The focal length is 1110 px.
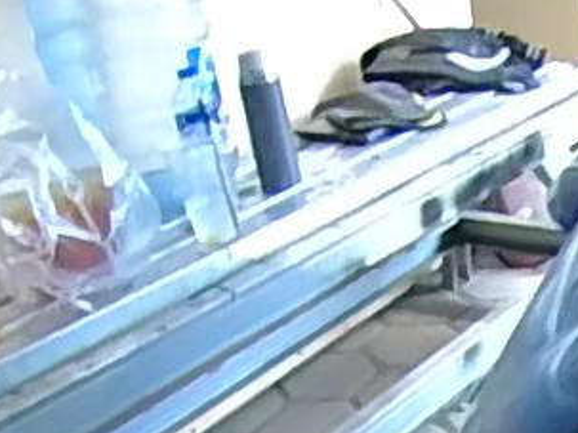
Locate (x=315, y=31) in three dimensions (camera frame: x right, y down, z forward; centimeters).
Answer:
(5.0, -34.2, 205.9)

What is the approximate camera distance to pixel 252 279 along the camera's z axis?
1453 mm

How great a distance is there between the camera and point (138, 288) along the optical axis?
1.387 meters

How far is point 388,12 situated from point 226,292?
966 mm

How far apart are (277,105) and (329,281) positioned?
26.6 cm

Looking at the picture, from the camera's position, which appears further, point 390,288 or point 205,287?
point 390,288

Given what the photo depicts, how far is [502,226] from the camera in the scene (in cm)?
241.2

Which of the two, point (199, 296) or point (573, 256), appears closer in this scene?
point (573, 256)

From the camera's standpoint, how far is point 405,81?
1.968 metres

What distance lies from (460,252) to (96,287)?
4.133 ft

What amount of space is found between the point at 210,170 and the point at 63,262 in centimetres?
27.9

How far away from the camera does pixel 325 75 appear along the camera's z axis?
2.107m

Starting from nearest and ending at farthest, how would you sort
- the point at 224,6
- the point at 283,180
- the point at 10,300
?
the point at 10,300 → the point at 283,180 → the point at 224,6

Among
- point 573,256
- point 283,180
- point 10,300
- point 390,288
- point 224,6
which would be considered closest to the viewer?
point 573,256

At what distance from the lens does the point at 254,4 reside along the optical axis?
6.355 feet

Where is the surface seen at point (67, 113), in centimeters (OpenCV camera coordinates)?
(-26.3, -12.3, 135.4)

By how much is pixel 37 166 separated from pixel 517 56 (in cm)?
105.1

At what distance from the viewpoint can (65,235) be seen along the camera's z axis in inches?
49.50

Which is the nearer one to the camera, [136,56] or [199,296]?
[199,296]

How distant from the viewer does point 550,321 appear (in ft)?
3.010

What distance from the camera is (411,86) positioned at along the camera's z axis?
1.942 meters

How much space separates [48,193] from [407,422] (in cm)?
77.4

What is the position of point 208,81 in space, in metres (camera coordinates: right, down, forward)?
(-0.109, -0.185, 1.533)
